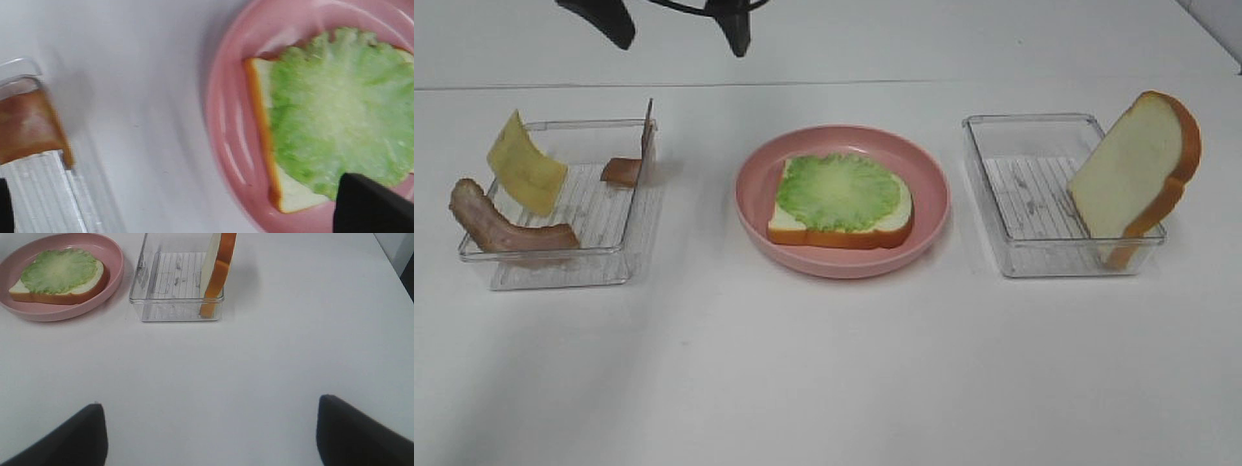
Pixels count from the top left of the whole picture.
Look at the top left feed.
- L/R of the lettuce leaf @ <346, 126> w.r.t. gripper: right
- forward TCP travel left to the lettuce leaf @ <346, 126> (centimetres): 15.4
